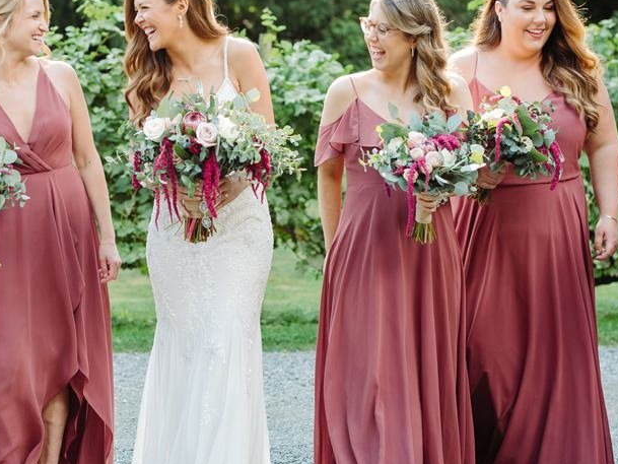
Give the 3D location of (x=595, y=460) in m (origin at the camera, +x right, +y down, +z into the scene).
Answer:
(1.29, 1.04, 5.92)

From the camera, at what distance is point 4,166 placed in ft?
17.4

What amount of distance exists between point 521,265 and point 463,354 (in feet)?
1.78

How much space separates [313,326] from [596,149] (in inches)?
241

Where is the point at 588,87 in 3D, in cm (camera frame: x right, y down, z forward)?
(131, -68, 611)

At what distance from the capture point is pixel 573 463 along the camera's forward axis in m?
5.94

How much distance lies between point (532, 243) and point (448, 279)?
0.54 metres

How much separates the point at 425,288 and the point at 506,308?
0.61 metres

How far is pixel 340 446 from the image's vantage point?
5.59 metres

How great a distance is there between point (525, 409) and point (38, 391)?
2.25 m

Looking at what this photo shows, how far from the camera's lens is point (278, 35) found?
21.0 meters

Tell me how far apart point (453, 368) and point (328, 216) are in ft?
2.93

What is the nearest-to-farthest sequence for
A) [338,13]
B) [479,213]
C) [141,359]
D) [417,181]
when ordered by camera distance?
[417,181], [479,213], [141,359], [338,13]

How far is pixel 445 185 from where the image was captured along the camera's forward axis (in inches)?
204

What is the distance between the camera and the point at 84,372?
5.77 meters

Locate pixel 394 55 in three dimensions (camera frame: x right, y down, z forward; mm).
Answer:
(371, -774, 5606)

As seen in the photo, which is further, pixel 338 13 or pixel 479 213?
pixel 338 13

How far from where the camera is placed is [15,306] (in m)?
5.62

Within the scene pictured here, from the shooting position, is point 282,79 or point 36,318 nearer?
point 36,318

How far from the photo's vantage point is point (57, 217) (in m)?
5.70

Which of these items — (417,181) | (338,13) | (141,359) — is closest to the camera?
(417,181)

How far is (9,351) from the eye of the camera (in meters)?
5.57

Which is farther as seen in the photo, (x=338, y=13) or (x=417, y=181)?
(x=338, y=13)
